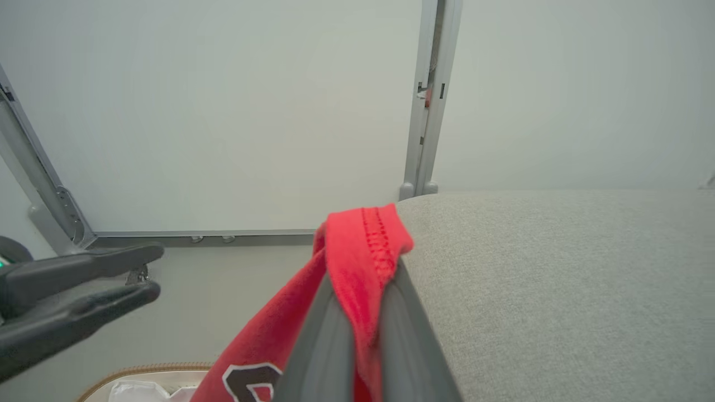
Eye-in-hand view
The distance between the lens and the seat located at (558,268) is 29.9cm.
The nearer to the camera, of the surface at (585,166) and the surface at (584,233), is the surface at (584,233).
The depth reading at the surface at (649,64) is 63.3cm.
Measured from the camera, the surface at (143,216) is 74.9cm away.
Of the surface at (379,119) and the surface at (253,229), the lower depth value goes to the surface at (379,119).
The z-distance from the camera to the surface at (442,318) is 28.2cm.
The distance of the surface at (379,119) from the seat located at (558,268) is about 49.2cm.
